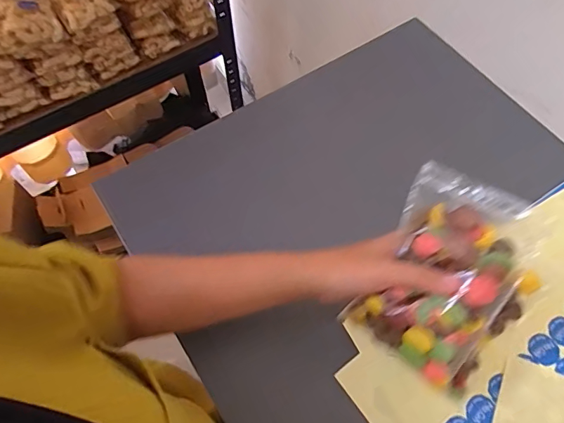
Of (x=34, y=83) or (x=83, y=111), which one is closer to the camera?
(x=34, y=83)

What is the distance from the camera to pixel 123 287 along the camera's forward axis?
0.334m

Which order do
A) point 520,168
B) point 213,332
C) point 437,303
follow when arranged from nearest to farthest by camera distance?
1. point 437,303
2. point 213,332
3. point 520,168

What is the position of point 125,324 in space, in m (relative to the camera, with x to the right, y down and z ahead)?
(-0.116, 0.084, 0.338)

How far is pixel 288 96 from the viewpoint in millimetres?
675

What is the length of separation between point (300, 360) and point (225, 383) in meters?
0.084

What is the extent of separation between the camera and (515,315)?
32.5 cm

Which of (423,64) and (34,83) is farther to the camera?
(34,83)

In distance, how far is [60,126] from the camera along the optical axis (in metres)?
0.904

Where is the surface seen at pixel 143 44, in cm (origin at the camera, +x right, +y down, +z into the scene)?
(-26.8, -32.5, 88.1)

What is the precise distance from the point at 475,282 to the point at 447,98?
53.1 centimetres

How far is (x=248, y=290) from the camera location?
0.349 meters

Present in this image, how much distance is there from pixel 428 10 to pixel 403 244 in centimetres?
86.4

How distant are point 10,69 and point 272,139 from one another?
45.5 centimetres

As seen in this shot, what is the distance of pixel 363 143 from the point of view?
2.562 ft

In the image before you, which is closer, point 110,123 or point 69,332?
point 69,332

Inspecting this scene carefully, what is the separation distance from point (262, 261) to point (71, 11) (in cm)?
65.9

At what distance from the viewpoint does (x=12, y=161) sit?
134.9 centimetres

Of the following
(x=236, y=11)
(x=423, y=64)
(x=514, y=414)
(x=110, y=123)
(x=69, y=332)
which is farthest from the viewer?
(x=110, y=123)

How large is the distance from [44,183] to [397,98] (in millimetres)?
1188

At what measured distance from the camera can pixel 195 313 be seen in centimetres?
35.2

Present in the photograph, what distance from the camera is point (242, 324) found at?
47.9cm

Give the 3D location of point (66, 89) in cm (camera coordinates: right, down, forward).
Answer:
(-40.1, -22.7, 85.2)
